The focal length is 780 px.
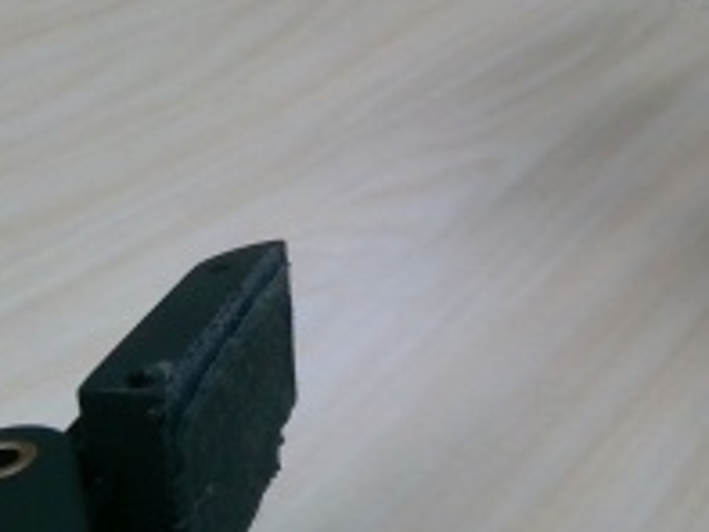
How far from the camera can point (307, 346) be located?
26.5cm

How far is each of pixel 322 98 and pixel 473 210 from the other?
0.274 feet

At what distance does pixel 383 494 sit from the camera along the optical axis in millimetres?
238

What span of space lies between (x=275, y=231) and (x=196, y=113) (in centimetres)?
6.8

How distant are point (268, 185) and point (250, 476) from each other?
0.225 m

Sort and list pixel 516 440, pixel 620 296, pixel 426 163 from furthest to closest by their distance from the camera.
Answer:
pixel 426 163, pixel 620 296, pixel 516 440

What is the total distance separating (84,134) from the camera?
310 mm

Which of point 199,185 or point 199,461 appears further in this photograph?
point 199,185

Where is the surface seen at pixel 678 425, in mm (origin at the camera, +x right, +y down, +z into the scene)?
(114, 57, 263)

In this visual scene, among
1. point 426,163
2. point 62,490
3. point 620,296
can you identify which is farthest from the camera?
point 426,163

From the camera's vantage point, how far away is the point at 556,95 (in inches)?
14.37

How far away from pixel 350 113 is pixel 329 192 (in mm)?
48

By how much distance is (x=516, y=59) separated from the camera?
0.377 meters

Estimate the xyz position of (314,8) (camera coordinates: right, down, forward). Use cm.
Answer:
(-1.8, -12.3, 37.7)

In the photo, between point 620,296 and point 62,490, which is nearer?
point 62,490

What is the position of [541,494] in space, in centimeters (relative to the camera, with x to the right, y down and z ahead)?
(5.9, 7.2, 24.3)

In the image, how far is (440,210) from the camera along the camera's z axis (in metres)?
0.310

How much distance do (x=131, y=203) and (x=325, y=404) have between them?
0.104 metres

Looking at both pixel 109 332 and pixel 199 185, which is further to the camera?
pixel 199 185

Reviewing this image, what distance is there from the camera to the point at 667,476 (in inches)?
9.88

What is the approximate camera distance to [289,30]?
36.5cm

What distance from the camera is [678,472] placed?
0.252 meters

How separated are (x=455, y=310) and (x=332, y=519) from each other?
0.087 m
